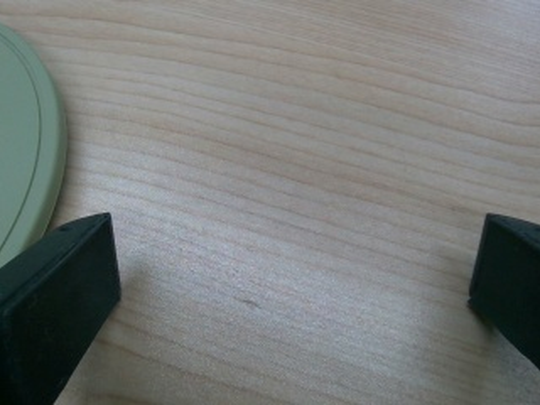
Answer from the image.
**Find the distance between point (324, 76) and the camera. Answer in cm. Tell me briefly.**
Point (324, 76) sits 12.9 cm from the camera.

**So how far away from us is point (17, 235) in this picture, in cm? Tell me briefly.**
Along the camera's viewing axis, point (17, 235) is 9.2 cm out.

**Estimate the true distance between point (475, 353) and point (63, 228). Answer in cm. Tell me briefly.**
A straight line from point (475, 353) to point (63, 228) would be 9.8 cm long.

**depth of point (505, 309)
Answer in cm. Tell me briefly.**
Relative to the camera, point (505, 309) sits at a depth of 7.4 cm.

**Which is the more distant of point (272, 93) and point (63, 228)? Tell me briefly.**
Out of point (272, 93) and point (63, 228), the one further from the camera is point (272, 93).

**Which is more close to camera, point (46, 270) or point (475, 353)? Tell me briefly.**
Point (46, 270) and point (475, 353) differ in depth, and the closer of them is point (46, 270).

